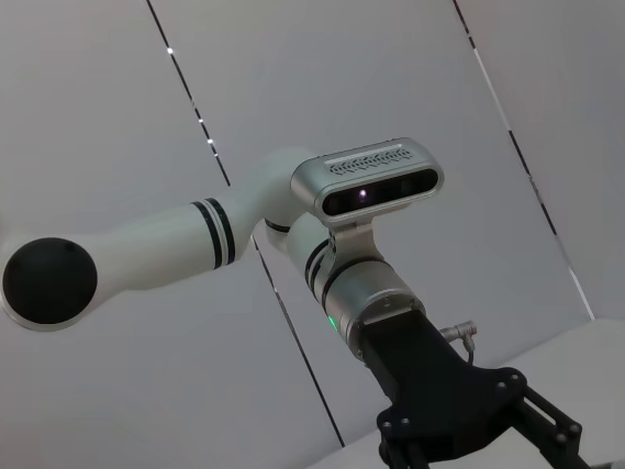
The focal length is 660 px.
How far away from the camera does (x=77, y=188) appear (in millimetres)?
866

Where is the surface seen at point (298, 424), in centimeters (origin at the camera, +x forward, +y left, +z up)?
(90.8, 1.9, -25.7)

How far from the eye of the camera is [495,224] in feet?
3.119

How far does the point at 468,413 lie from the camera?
37.6cm

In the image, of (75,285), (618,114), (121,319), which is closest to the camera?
(75,285)

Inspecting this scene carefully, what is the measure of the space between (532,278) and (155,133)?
0.563 meters

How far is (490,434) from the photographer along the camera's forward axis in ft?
1.260

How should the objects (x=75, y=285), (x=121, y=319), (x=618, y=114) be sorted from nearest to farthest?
(x=75, y=285) → (x=618, y=114) → (x=121, y=319)

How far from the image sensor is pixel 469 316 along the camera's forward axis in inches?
37.21

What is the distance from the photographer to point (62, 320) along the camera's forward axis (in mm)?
476

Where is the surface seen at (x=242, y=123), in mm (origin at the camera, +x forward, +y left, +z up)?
(905, 96, 151)

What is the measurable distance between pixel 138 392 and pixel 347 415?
0.280m

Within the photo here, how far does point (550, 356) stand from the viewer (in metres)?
0.881

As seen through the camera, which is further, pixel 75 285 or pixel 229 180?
pixel 229 180

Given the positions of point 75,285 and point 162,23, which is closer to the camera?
point 75,285

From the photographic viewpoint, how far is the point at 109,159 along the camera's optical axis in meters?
0.873

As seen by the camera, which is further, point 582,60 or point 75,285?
point 582,60

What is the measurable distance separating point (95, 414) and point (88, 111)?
0.389 m

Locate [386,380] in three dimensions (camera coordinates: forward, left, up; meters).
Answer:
(0.419, -0.046, -0.092)

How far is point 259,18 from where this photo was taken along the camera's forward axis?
35.76 inches

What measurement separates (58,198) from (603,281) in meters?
0.725

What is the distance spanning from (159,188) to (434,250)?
38.8 cm

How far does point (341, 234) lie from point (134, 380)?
0.507 meters
